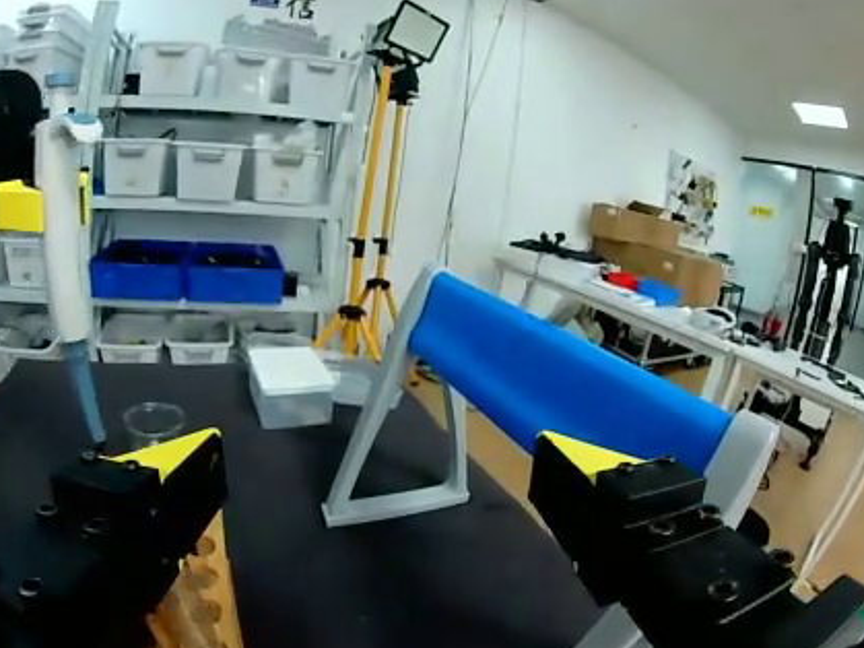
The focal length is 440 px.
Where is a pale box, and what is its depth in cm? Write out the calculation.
Position in the image: (293, 382)
Edges: (250, 385), (335, 385)
Span in pixels = 335 - 250 = 85 px
True span ≈ 11.5 cm
Depth = focal length * true span / span in pixels = 440 * 11.5 / 85 = 59.5 cm
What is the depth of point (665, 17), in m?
2.169
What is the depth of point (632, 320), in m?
1.665
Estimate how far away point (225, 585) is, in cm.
22.1
